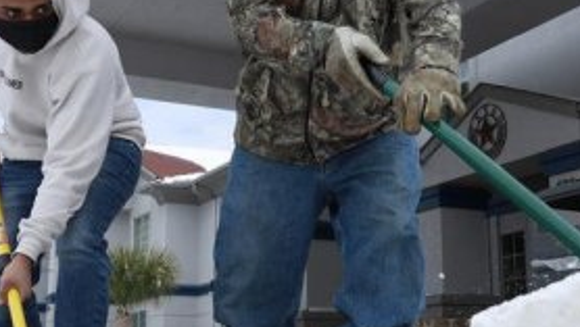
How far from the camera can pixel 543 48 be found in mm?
11205

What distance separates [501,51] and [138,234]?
12182 mm

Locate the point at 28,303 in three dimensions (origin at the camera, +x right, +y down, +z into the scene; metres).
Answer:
(-0.74, 0.40, 2.68)

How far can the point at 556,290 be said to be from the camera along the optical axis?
1783 mm

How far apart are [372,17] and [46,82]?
3.22 feet

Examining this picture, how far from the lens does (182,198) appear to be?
771 inches

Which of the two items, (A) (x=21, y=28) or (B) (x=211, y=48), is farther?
(B) (x=211, y=48)

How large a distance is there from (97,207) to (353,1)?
0.97 metres

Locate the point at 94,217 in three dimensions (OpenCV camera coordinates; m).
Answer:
(-0.57, 0.16, 2.74)

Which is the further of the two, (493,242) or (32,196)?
(493,242)

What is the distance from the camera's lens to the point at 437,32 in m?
2.47

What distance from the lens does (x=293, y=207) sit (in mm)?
2658

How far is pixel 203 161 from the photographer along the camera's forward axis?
28.2 metres

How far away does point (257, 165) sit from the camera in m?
2.68

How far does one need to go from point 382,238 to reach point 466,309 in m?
7.66

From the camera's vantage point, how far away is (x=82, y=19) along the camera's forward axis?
280cm

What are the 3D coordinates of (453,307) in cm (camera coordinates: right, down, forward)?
(178, 156, 970)

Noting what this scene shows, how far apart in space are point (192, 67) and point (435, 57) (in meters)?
8.68

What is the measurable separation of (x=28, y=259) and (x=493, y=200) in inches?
354

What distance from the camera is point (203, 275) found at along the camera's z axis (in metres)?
19.7
